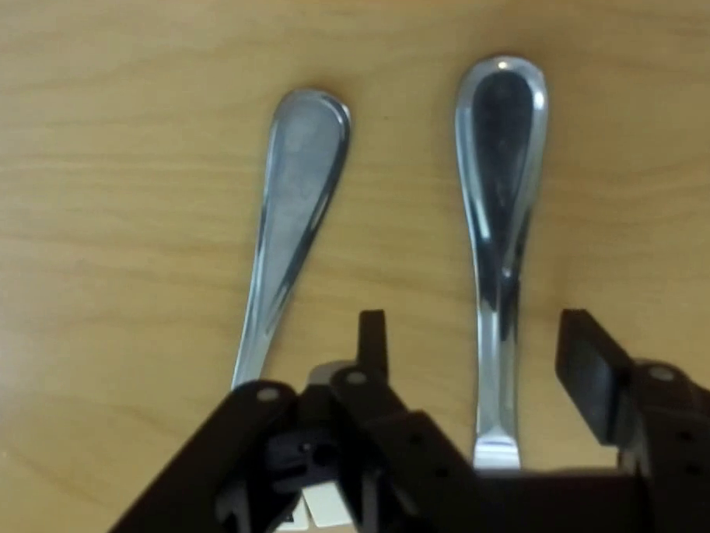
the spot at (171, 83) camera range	6.9 in.
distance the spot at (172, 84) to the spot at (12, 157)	2.5 in.
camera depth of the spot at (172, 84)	6.9 in.
